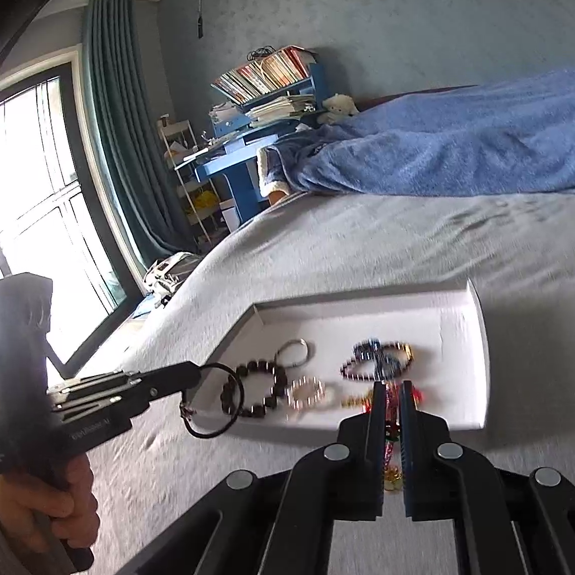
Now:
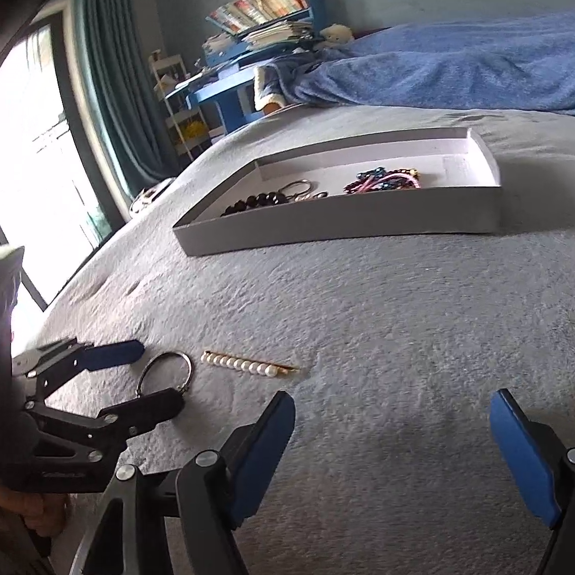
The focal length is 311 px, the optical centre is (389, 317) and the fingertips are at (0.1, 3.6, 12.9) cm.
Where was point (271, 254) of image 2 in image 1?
[275, 454]
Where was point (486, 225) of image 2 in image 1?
[474, 443]
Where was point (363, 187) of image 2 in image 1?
[358, 370]
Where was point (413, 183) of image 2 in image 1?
[408, 371]
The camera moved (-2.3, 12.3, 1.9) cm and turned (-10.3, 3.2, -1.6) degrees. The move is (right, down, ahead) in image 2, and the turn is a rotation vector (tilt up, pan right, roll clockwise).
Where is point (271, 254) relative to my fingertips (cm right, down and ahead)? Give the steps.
In image 1: (275, 454)
Lens distortion: too large to triangulate
Depth by eye ~ 23.4 cm
Right of the camera ~ -9.4 cm
Down from the camera ~ -5.0 cm
From the fingertips = (right, down, depth) - fingertips = (-9.4, -5.0, 23.4) - (0.1, 3.6, 12.9) = (-9.5, -8.6, 10.5) cm
Between the fingers? no
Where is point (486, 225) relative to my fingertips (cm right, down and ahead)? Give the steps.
In image 1: (474, 443)
Lens distortion: too large to triangulate
Depth by eye ~ 20.6 cm
Right of the camera ~ 6.9 cm
Down from the camera ~ -6.5 cm
From the fingertips = (right, down, depth) - fingertips = (6.9, -6.5, 20.6) - (0.1, 3.6, 12.9) = (6.8, -10.1, 7.7) cm
Between the fingers? no
